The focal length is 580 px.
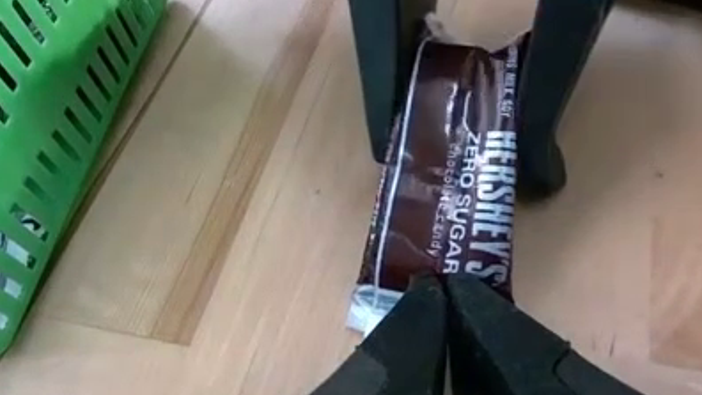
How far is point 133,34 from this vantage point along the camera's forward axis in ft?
0.543

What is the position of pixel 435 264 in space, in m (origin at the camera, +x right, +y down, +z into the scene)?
(0.015, 0.012, 0.102)

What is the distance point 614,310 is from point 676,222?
0.072 ft

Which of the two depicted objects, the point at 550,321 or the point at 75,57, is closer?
the point at 550,321

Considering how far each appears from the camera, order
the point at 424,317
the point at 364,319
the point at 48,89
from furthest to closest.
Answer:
1. the point at 48,89
2. the point at 364,319
3. the point at 424,317

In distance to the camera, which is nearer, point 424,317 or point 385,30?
point 424,317

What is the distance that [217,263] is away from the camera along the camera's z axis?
4.92 inches

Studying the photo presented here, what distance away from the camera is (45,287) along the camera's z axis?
13.4 centimetres

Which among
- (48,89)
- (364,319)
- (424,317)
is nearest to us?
(424,317)

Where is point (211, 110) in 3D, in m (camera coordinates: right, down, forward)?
(-0.035, -0.022, 0.151)

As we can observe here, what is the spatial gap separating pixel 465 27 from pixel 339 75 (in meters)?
0.034

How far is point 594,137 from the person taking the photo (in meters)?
0.117

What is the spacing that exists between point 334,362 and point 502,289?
3.4 centimetres

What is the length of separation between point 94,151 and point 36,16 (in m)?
0.037

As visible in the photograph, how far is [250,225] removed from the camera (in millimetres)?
128

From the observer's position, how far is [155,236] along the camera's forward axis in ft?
0.438

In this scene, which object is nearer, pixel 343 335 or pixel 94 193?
pixel 343 335

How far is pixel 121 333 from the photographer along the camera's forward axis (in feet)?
0.400

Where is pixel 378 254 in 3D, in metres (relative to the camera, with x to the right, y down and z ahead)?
(0.005, 0.011, 0.107)

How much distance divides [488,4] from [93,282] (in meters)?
0.116

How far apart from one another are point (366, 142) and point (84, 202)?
71 millimetres

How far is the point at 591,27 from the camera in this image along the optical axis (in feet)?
0.317

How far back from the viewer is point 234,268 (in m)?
0.123
